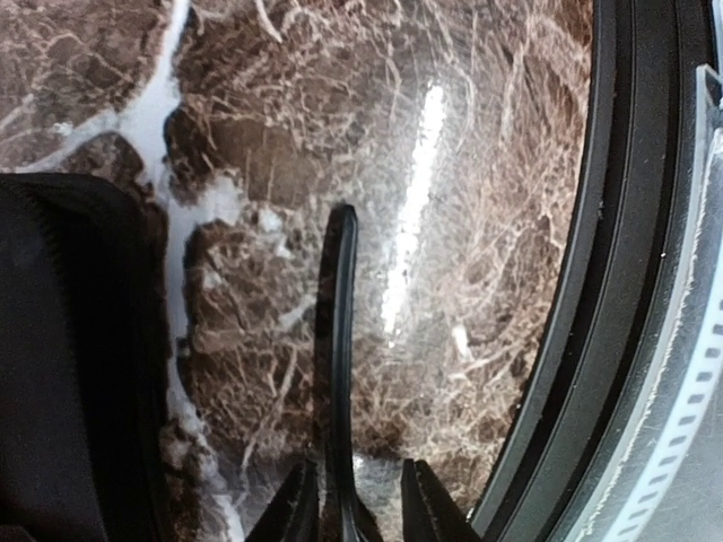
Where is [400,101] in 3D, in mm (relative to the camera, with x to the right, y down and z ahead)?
(11, -40, 83)

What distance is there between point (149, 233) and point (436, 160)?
0.225 feet

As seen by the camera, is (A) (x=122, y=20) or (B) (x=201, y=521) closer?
(A) (x=122, y=20)

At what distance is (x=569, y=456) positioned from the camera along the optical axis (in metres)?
0.113

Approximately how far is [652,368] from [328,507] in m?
0.123

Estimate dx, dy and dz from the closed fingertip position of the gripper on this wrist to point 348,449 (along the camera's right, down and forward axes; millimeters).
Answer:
(-3, -8, 2)

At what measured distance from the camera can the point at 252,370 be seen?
0.293 feet

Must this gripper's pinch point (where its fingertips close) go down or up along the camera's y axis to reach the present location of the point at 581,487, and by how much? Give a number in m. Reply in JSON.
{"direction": "down", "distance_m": 0.030}

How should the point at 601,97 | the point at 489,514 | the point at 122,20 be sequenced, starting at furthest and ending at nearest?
the point at 489,514
the point at 601,97
the point at 122,20

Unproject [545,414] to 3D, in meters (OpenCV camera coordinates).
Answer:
(0.061, 0.045, 0.107)

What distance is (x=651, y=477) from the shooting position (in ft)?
0.410

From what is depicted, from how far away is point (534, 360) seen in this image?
0.335 ft

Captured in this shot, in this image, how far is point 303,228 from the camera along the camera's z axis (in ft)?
0.280

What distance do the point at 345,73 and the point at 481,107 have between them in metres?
0.035

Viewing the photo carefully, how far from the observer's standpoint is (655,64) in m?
0.093

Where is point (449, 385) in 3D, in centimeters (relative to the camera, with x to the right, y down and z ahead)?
(2.6, 3.0, 9.9)

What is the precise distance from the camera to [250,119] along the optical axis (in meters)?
0.079

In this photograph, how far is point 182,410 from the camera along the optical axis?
8.8cm

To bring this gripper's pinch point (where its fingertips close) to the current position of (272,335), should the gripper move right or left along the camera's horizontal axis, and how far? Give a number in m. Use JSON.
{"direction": "left", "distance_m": 0.021}

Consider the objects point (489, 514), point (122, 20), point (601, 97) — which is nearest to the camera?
point (122, 20)

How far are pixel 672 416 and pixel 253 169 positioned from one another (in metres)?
0.184

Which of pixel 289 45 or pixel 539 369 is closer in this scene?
pixel 289 45

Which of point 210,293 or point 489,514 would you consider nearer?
point 210,293

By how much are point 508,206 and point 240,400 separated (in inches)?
3.28

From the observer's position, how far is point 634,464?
11.9cm

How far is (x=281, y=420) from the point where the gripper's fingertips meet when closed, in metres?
0.026

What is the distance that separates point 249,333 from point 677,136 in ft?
0.507
